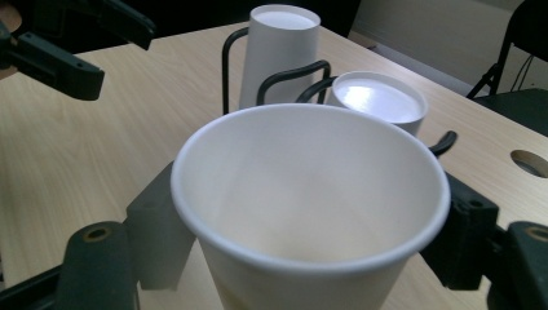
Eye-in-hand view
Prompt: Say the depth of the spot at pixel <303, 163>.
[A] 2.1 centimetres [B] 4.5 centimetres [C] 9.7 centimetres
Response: C

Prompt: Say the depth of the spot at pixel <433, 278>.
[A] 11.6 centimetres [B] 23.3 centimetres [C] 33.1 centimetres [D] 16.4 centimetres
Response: B

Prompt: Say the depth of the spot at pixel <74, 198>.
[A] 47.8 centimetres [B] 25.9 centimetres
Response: B

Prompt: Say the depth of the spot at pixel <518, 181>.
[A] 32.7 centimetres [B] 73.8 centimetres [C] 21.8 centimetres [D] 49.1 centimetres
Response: A

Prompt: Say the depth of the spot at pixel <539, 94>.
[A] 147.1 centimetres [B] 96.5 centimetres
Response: B

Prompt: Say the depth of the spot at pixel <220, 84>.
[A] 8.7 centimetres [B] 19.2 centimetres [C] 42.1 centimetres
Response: C

